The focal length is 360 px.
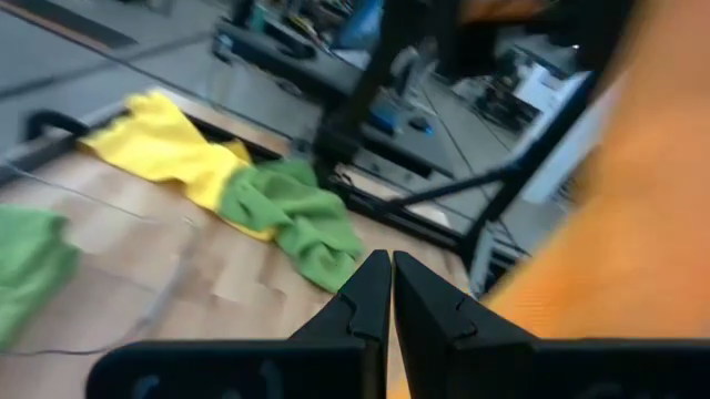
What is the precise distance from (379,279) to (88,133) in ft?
2.059

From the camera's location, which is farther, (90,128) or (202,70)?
(202,70)

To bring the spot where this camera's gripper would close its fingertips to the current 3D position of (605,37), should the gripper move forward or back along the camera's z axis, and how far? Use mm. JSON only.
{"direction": "forward", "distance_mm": 36}

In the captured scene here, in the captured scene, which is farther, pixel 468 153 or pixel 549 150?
pixel 468 153

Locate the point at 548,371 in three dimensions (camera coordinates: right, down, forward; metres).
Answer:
(0.019, 0.017, 0.035)

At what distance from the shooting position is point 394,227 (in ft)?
2.530

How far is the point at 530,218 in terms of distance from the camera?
3.728m

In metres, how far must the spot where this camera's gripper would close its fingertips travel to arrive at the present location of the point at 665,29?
0.133

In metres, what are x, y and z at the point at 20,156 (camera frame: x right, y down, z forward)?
(-0.430, -0.059, 0.453)

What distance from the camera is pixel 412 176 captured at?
3.574ft

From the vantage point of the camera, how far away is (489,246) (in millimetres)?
754

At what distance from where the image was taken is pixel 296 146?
2.694 feet

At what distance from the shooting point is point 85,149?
53.1 centimetres

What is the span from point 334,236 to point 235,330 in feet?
0.807

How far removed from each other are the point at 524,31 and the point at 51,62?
116.10 inches

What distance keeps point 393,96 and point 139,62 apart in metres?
2.367

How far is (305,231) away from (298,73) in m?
0.537

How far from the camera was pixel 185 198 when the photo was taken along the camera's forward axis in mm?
545

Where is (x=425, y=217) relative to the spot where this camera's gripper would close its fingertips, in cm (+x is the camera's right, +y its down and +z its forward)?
(14.5, 1.5, 72.1)

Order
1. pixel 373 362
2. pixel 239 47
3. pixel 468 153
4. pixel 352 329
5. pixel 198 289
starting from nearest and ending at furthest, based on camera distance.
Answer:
pixel 373 362, pixel 352 329, pixel 198 289, pixel 239 47, pixel 468 153

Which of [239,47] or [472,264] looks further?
[239,47]

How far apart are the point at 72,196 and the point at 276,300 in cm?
29.3

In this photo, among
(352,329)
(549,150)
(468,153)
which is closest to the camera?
(352,329)

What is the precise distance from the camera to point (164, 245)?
46.0 cm

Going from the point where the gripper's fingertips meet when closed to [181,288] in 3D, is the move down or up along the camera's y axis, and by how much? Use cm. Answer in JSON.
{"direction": "down", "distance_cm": 8.3}

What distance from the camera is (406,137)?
3.680 ft

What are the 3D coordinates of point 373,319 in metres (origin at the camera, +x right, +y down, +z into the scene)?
(0.003, 0.021, 0.065)
